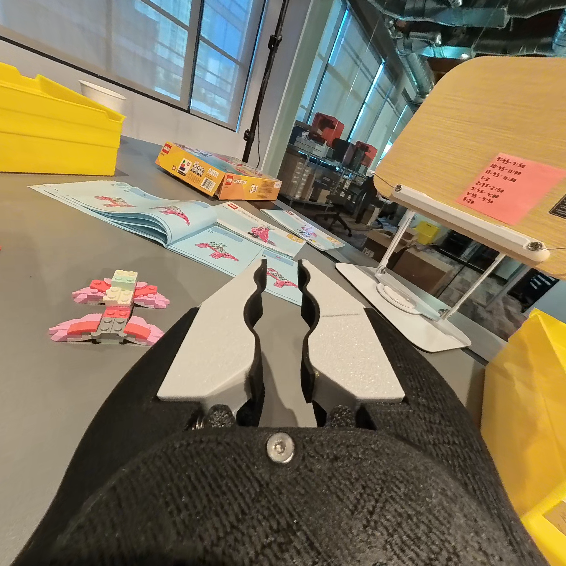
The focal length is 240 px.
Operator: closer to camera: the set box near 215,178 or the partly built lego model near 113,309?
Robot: partly built lego model
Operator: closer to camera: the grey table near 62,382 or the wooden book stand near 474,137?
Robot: grey table
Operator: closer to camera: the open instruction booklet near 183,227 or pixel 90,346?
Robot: pixel 90,346
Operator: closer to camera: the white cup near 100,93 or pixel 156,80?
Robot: white cup near 100,93
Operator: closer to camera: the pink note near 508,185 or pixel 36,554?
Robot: pixel 36,554
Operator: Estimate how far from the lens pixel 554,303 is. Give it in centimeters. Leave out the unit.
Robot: 326.6
